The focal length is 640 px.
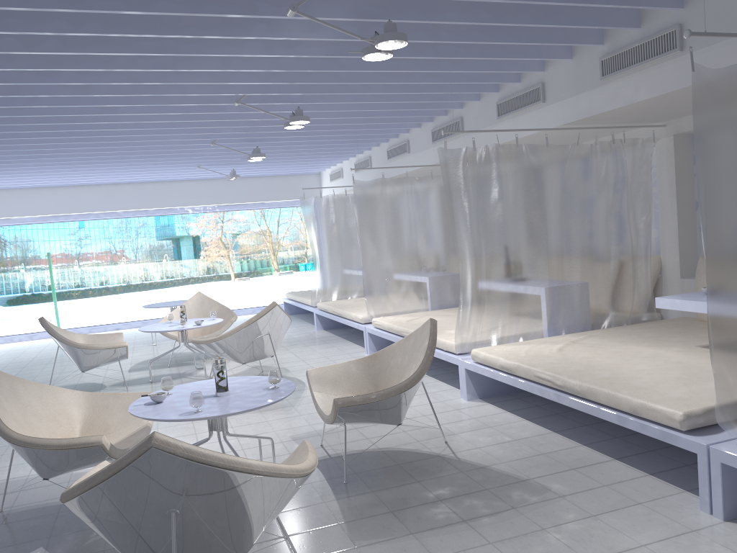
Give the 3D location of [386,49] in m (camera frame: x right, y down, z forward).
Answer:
(0.10, -1.19, 3.36)

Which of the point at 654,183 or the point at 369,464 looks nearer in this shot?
the point at 369,464

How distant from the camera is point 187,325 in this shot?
20.4 ft

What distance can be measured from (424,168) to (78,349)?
427 centimetres

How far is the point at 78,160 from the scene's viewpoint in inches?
308

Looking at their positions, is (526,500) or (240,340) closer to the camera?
(526,500)

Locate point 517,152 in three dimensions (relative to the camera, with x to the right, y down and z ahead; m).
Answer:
(1.13, -0.94, 4.84)

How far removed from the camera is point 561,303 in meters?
5.04

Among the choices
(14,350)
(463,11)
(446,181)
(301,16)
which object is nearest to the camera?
(301,16)

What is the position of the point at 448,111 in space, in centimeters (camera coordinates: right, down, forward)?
(84, -173, 673)

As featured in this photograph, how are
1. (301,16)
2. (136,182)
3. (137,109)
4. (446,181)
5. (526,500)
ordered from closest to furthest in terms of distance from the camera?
(526,500) → (301,16) → (446,181) → (137,109) → (136,182)

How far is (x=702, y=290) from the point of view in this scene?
3.84 metres

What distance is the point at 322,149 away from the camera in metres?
8.83

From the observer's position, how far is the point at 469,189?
15.3 ft

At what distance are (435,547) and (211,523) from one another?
98cm

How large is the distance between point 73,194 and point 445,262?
6.66 m

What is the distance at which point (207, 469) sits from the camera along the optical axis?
6.32 ft

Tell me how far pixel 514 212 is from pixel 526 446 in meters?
1.89

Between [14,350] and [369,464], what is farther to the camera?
[14,350]

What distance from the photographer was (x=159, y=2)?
3.15 meters

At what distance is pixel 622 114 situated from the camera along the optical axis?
15.4 ft

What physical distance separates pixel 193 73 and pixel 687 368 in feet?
12.2

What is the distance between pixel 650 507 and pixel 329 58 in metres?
3.43
